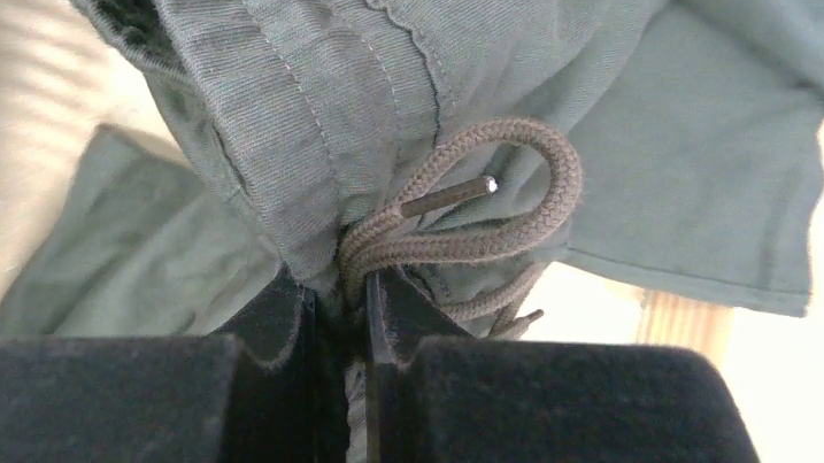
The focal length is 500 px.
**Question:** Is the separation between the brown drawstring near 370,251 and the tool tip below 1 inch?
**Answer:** Nope.

